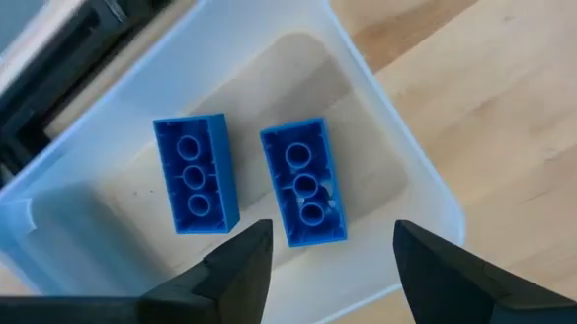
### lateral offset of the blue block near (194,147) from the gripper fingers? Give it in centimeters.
Left by 7.3cm

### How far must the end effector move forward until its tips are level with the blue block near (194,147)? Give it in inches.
2.9in

